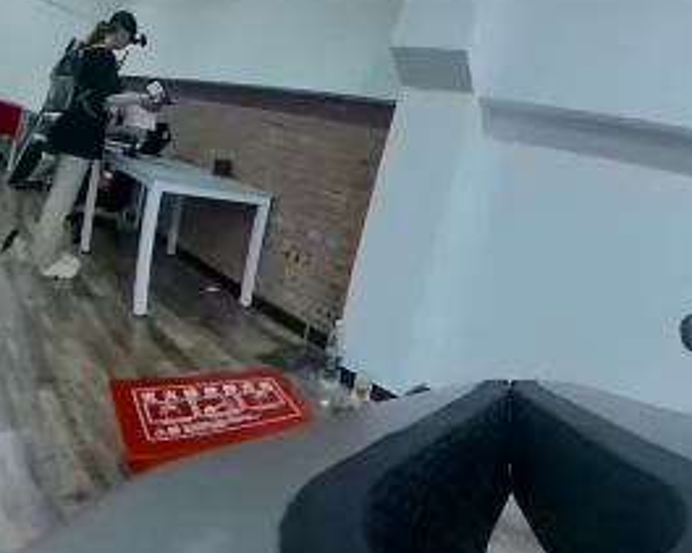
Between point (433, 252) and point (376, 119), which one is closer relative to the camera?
point (433, 252)

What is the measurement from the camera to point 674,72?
1.015 meters

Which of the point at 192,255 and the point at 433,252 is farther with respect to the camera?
the point at 192,255

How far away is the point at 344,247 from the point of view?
2.317 m

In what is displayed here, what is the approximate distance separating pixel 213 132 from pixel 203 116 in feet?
0.873

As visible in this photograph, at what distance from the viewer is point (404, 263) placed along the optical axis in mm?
1821

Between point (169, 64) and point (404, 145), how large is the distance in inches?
119.49

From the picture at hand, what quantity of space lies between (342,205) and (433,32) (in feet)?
3.626

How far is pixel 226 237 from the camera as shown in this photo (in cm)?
302.1

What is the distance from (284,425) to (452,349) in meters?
1.236

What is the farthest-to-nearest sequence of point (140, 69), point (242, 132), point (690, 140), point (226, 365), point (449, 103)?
point (140, 69) → point (242, 132) → point (226, 365) → point (449, 103) → point (690, 140)

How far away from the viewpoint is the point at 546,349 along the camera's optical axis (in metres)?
1.572

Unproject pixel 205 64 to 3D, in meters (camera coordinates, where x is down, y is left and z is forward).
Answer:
(-1.670, 1.263, 3.163)

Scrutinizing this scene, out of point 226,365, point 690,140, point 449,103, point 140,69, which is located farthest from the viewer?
point 140,69

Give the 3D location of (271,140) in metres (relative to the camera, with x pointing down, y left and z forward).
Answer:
(-0.905, 0.543, 2.747)

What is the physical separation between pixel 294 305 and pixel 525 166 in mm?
1608

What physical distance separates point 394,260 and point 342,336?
1.556 ft

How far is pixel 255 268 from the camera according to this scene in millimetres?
2786

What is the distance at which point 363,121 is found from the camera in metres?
2.228

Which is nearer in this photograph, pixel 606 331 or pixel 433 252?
pixel 606 331

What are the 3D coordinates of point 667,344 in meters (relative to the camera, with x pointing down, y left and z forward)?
(0.335, -1.208, 1.239)

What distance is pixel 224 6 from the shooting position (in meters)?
3.075

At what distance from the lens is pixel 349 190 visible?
229.1 cm
